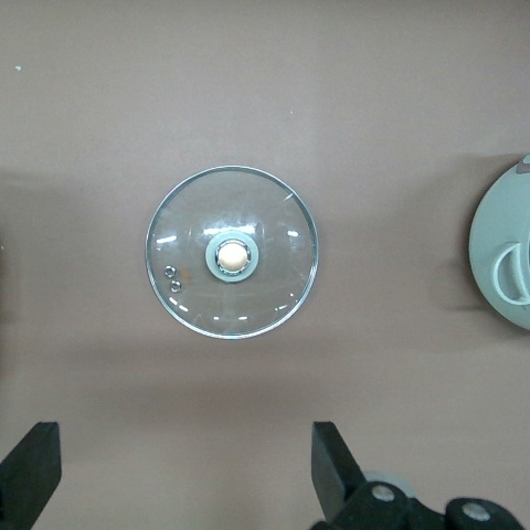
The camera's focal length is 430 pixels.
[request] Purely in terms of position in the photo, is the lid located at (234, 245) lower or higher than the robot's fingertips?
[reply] higher
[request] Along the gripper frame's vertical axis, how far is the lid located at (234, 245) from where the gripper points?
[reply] up: 5.9 centimetres
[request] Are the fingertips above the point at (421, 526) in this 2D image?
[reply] yes
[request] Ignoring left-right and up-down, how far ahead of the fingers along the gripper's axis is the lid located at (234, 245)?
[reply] about 39.7 centimetres
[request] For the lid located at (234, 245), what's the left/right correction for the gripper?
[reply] right: 3.6 centimetres
